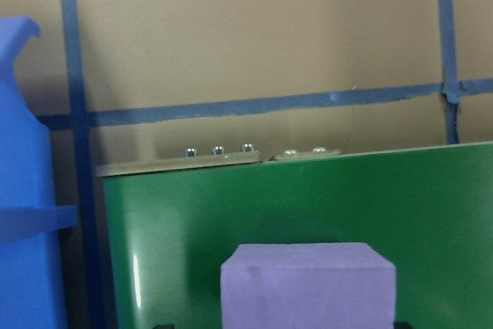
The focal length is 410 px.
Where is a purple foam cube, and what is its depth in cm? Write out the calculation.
Pixel: (308, 310)
Edge pixels: (222, 322), (392, 322)
Size in the image = 392 − 222 = 170 px
True size ≈ 6.1 cm
Distance from the camera = focal length × true size ÷ size in the image = 410 × 6.1 ÷ 170 = 14.7 cm
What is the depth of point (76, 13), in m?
0.268
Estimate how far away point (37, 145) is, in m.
0.232
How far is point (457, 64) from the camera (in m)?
0.273
